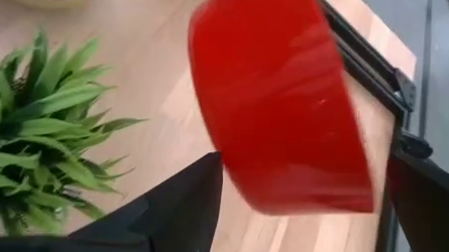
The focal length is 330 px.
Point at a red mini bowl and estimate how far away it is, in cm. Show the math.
Location: (265, 57)
Edges: (202, 112), (342, 77)
Apparent span = √((342 - 202)² + (112 - 77)²) = 144 px
True span ≈ 4.5 cm
Depth = focal length · true span / apparent span = 330 · 4.5 / 144 = 10.3 cm
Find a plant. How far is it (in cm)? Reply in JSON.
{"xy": [23, 130], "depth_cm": 15.8}
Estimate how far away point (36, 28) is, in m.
0.30
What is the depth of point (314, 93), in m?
0.09
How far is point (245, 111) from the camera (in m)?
0.10
